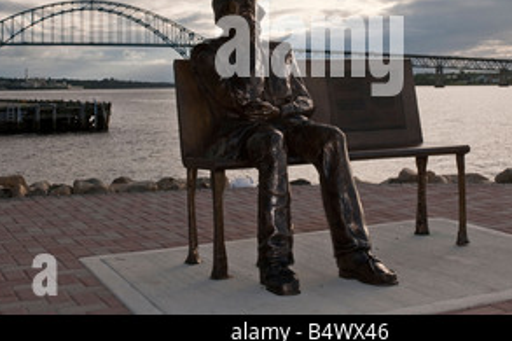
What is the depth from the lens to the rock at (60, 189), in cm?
796.7
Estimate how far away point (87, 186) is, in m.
8.11
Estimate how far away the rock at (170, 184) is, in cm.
852.3
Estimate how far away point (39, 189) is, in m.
7.93
